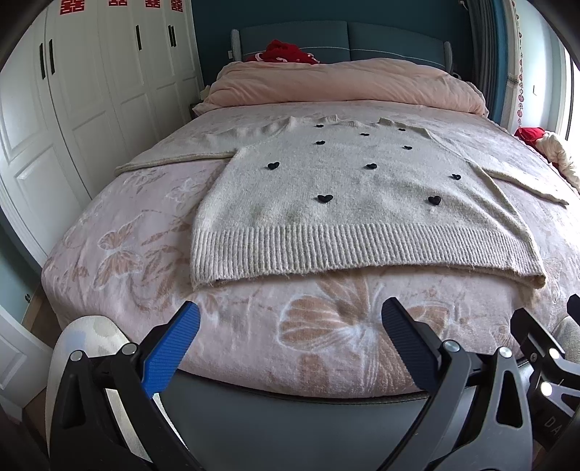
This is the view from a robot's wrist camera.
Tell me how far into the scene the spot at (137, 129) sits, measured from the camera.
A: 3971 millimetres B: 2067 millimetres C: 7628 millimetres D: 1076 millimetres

D

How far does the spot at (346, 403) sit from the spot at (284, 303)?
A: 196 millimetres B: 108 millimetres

B

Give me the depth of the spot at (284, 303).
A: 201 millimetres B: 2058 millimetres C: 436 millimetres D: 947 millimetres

A

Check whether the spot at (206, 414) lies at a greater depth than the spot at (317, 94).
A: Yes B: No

B

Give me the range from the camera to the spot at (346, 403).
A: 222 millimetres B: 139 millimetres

B

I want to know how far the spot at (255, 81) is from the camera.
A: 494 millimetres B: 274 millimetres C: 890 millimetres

C

